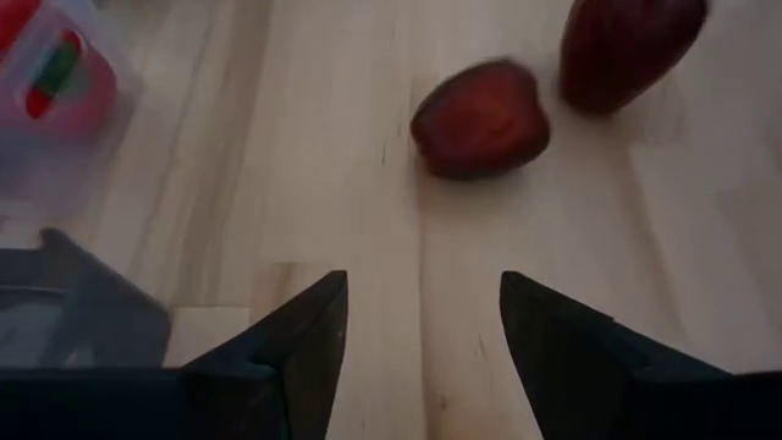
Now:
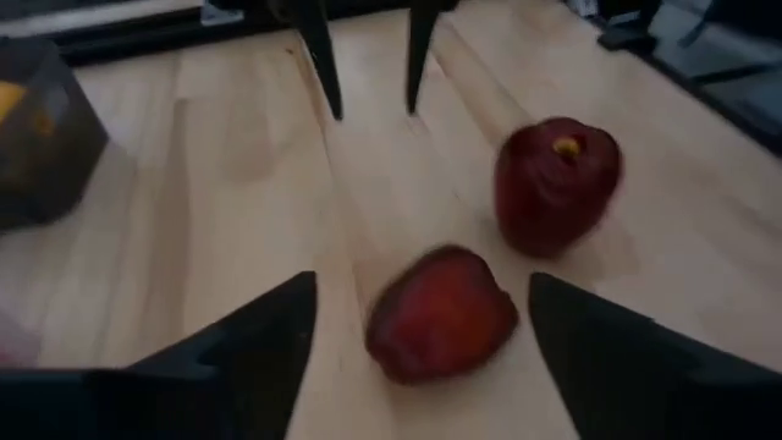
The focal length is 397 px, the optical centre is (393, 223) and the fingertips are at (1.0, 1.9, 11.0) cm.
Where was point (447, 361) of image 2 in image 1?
[479, 149]
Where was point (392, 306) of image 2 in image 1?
[441, 97]
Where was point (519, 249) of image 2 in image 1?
[573, 104]
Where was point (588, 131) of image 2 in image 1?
out of view
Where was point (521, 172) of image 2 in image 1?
[596, 6]
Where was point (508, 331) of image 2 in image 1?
[538, 149]
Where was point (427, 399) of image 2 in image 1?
[449, 195]
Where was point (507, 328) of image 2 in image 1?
[538, 143]
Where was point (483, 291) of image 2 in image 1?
[526, 102]
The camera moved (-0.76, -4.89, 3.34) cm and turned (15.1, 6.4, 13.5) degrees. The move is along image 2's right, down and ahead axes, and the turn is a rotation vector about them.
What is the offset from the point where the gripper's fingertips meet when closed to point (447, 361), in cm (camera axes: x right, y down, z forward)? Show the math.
Match in image 1: (479, 149)
Lens distortion: small
Without the rotation = (479, 149) rotated by (-15.1, -6.4, -13.5) degrees = (426, 242)
Disparity in y = 242 − 361 = -119 px
Pixels from centre = 242 − 223 = 19 px
Depth = (focal length × move down − pixels from centre × move ahead) ÷ disparity = (397 × (-4.89) − 19 × 3.34) ÷ (-119) = (-1941.33 − 63.46) ÷ (-119) = -2004.79 ÷ (-119) = 16.8 cm
Right of the camera = (x − centre x) × depth ÷ focal length = (447 − 393) × 16.8 ÷ 397 = 2.3 cm
Down from the camera = (y − centre y) × depth ÷ focal length = (361 − 223) × 16.8 ÷ 397 = 5.8 cm
From the fingertips = (right, down, depth) − fingertips = (2.3, 5.8, 16.8) − (1.0, 1.9, 11.0) = (1.3, 3.9, 5.8) cm
Between the fingers? no
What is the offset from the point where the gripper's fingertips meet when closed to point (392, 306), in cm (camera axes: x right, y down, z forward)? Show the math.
Match in image 1: (441, 97)
Lens distortion: small
Without the rotation = (441, 97) rotated by (-15.1, -6.4, -13.5) degrees = (378, 203)
Disparity in y = 203 − 306 = -103 px
Pixels from centre = 203 − 223 = -20 px
Depth = (focal length × move down − pixels from centre × move ahead) ÷ disparity = (397 × (-4.89) − (-20) × 3.34) ÷ (-103) = (-1941.33 − (-66.8)) ÷ (-103) = -1874.53 ÷ (-103) = 18.2 cm
Right of the camera = (x − centre x) × depth ÷ focal length = (392 − 393) × 18.2 ÷ 397 = 0.0 cm
Down from the camera = (y − centre y) × depth ÷ focal length = (306 − 223) × 18.2 ÷ 397 = 3.8 cm
From the fingertips = (right, down, depth) − fingertips = (0.0, 3.8, 18.2) − (1.0, 1.9, 11.0) = (-1.0, 1.9, 7.2) cm
Between the fingers? no
